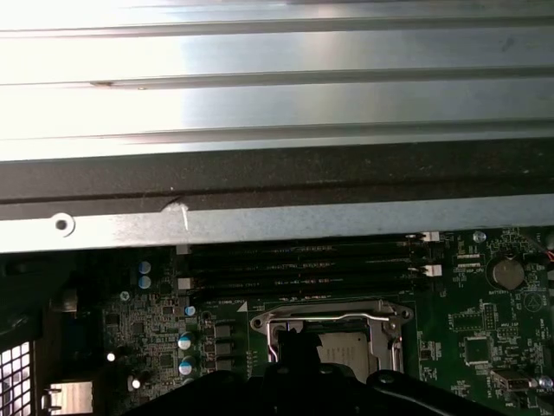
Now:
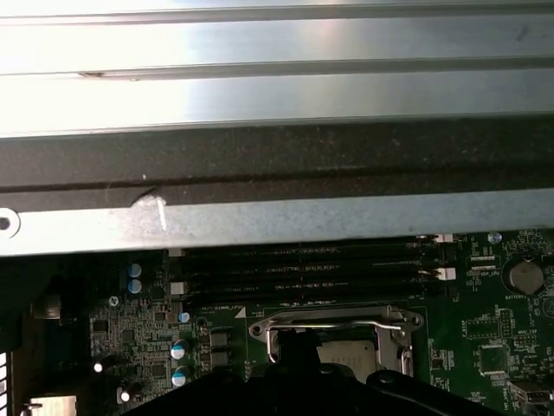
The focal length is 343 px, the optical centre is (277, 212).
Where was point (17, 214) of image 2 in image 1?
[72, 217]
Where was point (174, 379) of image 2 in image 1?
[181, 368]
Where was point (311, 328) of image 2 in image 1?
[308, 320]
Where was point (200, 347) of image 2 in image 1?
[205, 339]
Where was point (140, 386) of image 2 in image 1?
[149, 375]
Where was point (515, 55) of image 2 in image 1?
[500, 66]
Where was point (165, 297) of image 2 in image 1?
[173, 292]
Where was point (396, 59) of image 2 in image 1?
[388, 69]
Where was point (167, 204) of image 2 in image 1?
[189, 209]
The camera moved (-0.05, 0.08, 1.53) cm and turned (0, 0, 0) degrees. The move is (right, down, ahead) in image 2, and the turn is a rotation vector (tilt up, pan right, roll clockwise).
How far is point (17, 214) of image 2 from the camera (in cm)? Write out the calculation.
In image 1: (72, 217)
Lens distortion: small
With the camera's turn undone = (72, 217) rotated by (0, 0, 0) degrees = (72, 217)
Disparity in x = 72 - 17 = 55 px
Pixels from centre = 72 - 277 = -205 px
Depth = (focal length × move right - pixels from centre × move ahead) / disparity = (343 × (-0.05) - (-205) × 1.53) / 55 = (-17.15 - (-313.65)) / 55 = 296.5 / 55 = 5.4 cm
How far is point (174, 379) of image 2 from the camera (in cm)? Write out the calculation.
In image 1: (181, 368)
Lens distortion: small
With the camera's turn undone = (181, 368) rotated by (0, 0, 0) degrees = (181, 368)
Disparity in y = 368 - 379 = -11 px
Pixels from centre = 368 - 212 = 156 px
Depth = (focal length × move down - pixels from centre × move ahead) / disparity = (343 × 0.08 - 156 × 1.53) / (-11) = (27.44 - 238.68) / (-11) = -211.24 / (-11) = 19.2 cm
